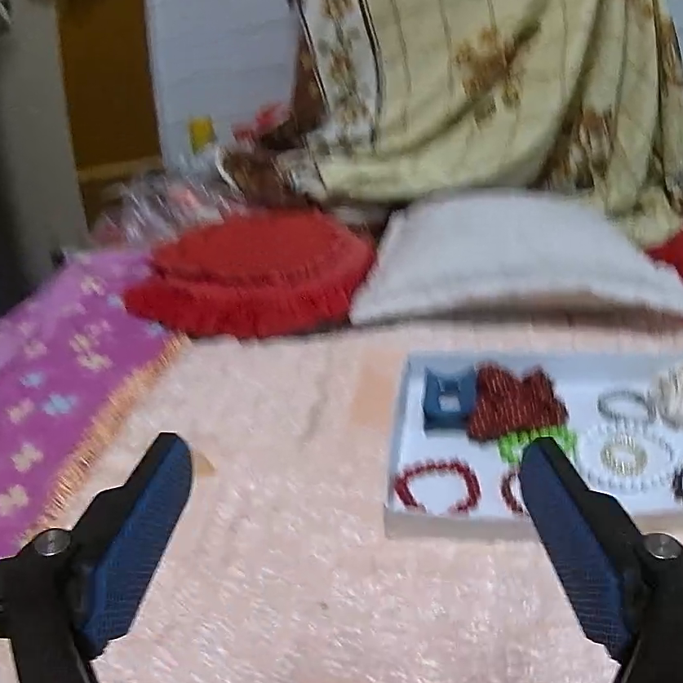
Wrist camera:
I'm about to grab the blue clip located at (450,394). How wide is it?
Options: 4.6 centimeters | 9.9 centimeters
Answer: 4.6 centimeters
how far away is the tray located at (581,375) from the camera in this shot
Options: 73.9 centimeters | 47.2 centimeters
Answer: 47.2 centimeters
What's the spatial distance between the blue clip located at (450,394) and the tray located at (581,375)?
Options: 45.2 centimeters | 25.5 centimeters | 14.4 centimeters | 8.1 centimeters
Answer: 14.4 centimeters
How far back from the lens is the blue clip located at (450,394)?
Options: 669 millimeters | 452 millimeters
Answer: 452 millimeters
